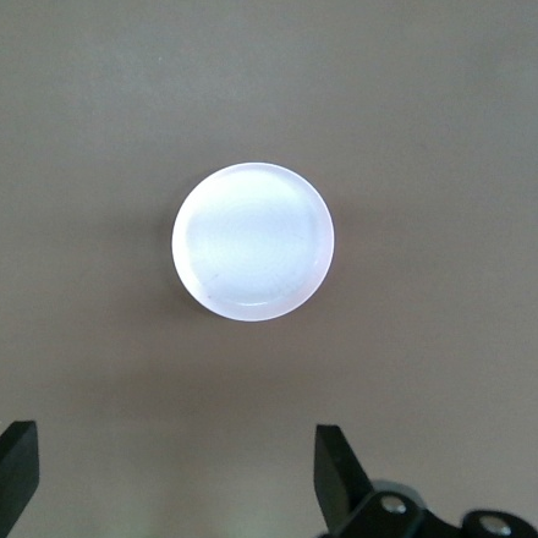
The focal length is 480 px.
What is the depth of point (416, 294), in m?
0.578
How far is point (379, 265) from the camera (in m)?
0.569
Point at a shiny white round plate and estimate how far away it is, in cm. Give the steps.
Pixel: (253, 230)
Opposite edges: (173, 242), (333, 242)
Span in pixels = 333 − 173 = 160 px
True span ≈ 18.4 cm
Depth = focal length × true span ÷ span in pixels = 480 × 18.4 ÷ 160 = 55.2 cm
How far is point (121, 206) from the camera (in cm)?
54.6
